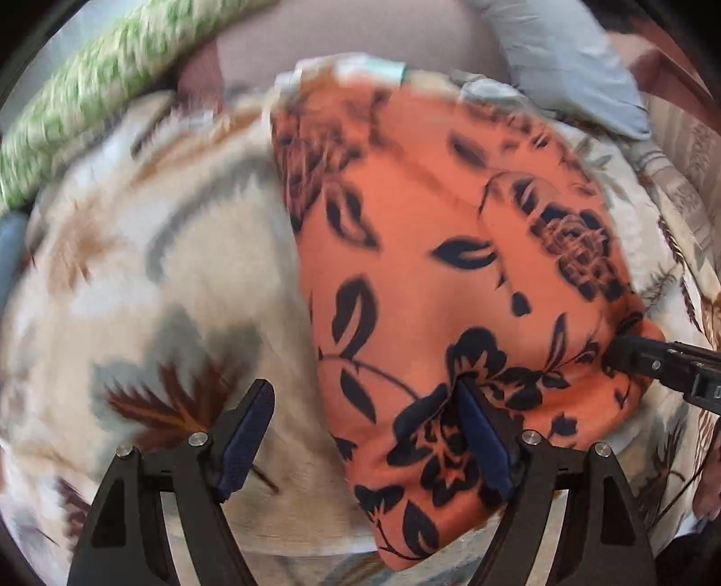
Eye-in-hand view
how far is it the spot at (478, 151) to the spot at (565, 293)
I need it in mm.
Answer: about 103 millimetres
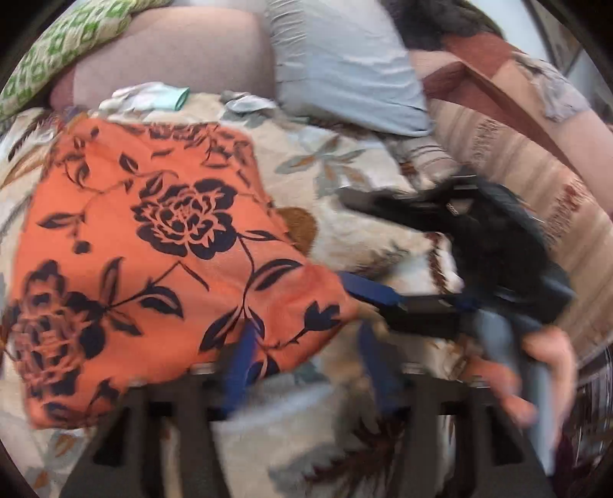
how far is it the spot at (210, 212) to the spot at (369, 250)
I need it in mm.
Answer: about 188 millimetres
